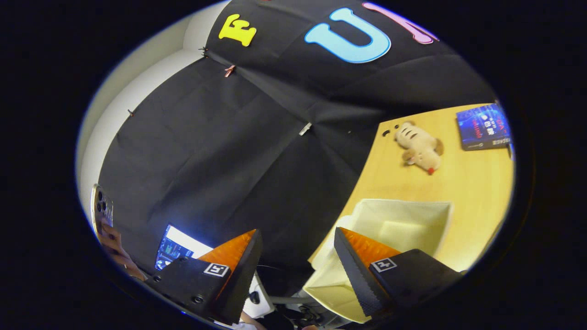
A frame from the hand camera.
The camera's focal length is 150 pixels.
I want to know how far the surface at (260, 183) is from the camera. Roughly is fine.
84 cm
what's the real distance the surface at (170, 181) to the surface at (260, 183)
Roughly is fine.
56 cm
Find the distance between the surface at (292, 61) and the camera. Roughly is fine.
63 cm
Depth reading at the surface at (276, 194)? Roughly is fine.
86 cm
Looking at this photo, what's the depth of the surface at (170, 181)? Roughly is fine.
64 cm
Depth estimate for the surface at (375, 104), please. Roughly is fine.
67 cm
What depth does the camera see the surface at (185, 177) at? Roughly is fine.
68 cm
